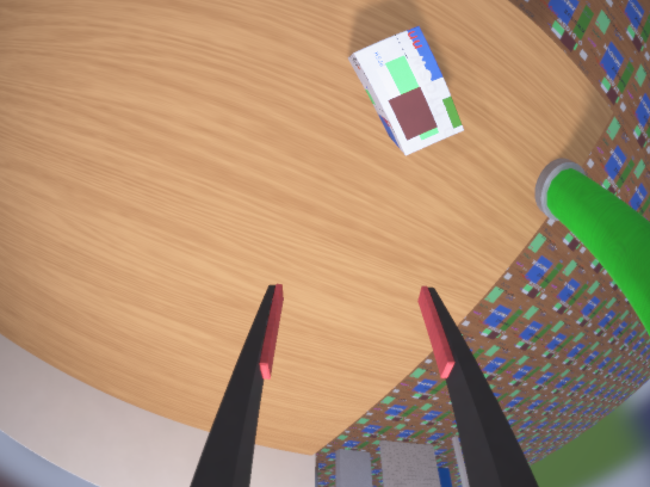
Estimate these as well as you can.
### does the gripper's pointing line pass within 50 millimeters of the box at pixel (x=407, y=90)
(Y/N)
N

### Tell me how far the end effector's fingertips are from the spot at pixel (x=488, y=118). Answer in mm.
320 millimeters

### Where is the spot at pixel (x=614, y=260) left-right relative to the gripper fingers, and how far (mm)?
Right 263 millimeters

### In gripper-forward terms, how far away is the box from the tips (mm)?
175 millimeters

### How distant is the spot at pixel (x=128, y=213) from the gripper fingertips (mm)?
401 millimeters

